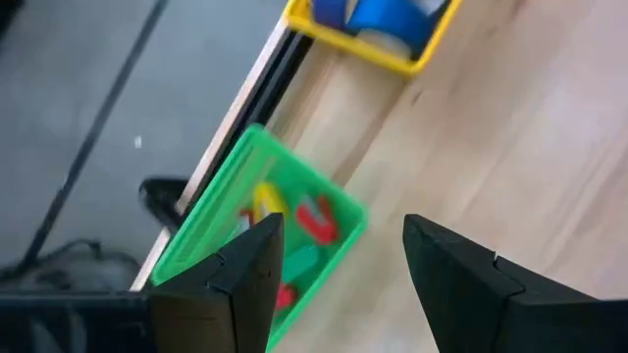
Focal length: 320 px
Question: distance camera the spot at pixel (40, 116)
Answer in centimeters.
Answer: About 172.9 centimeters

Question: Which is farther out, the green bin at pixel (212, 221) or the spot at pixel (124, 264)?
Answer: The spot at pixel (124, 264)

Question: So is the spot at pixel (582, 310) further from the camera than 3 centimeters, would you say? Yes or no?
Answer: Yes

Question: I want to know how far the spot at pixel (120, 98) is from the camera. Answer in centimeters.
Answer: About 154.5 centimeters

